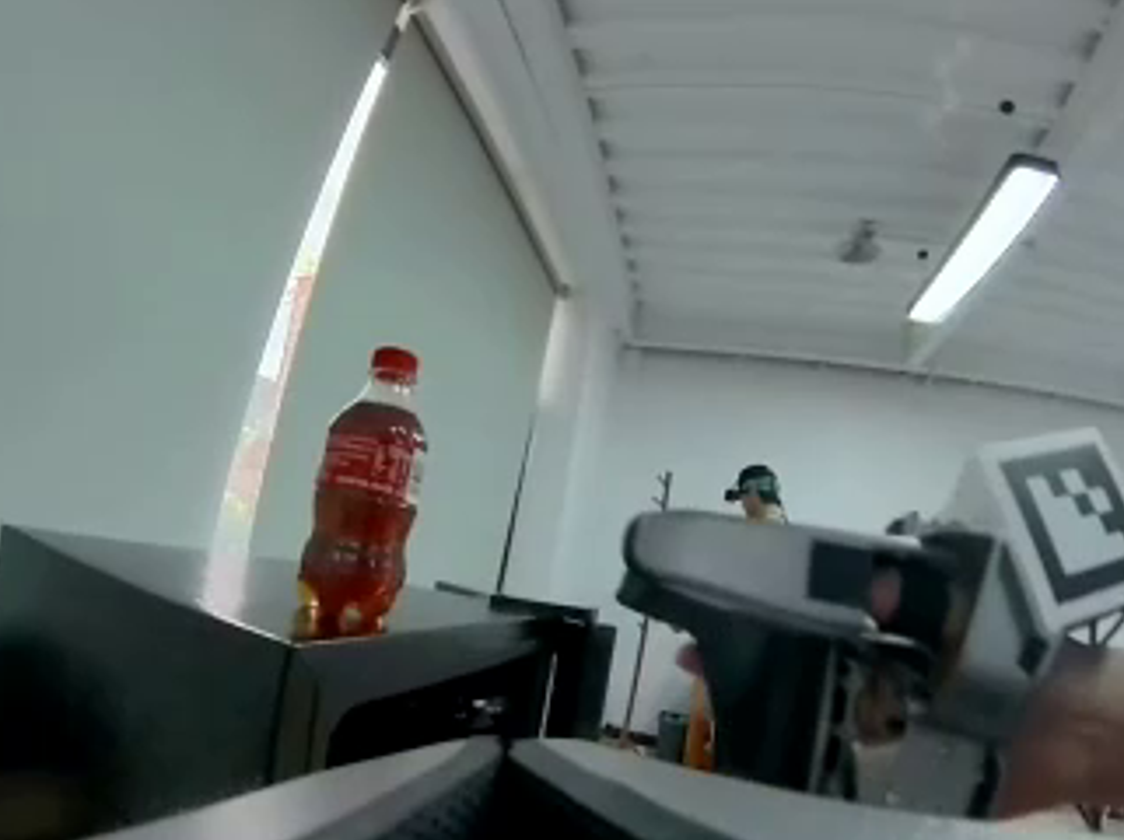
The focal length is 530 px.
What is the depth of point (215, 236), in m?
0.87
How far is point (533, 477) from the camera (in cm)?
280.3
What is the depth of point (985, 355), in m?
2.96
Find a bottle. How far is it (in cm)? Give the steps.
Location: (358, 491)
Endpoints: (317, 486), (417, 504)
Span in the image = √((417 - 317)² + (504 - 486)²) = 102 px
True span ≈ 5.7 cm
Distance = focal length × true span / span in the image = 530 × 5.7 / 102 = 29.6 cm
